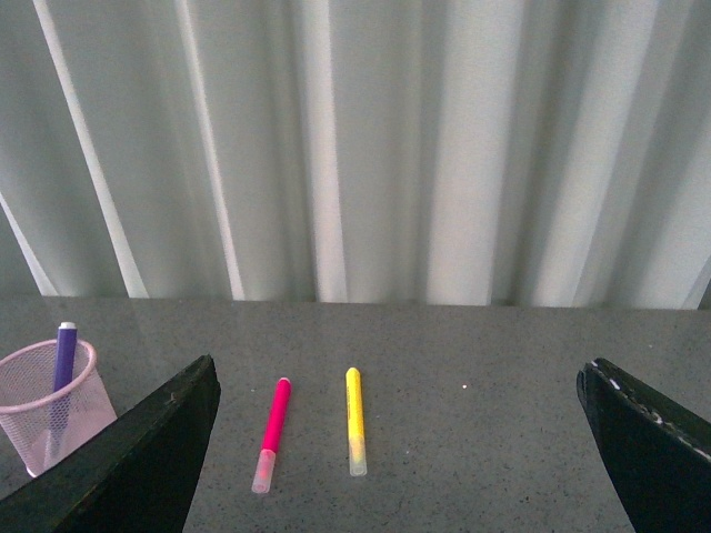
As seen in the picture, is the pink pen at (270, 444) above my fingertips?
No

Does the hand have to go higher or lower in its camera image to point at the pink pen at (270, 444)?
Down

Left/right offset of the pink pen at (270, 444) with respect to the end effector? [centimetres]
Left 9 centimetres

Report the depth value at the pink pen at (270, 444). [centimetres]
42 centimetres

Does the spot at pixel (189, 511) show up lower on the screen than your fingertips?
Yes

